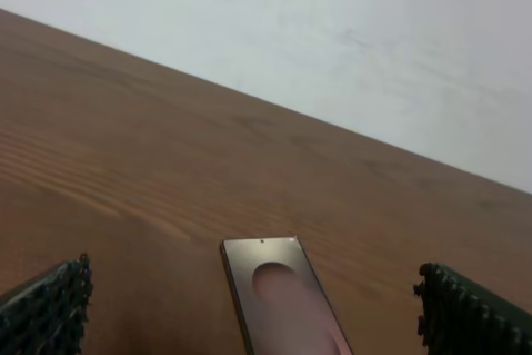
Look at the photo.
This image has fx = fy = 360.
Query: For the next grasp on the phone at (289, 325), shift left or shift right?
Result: right
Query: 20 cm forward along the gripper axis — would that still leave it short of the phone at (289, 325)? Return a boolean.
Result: false
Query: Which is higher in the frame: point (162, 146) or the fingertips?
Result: point (162, 146)
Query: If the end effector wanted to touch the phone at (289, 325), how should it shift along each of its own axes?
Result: right 1.9 cm, down 15.7 cm, forward 11.2 cm
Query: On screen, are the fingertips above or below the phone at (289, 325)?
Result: above
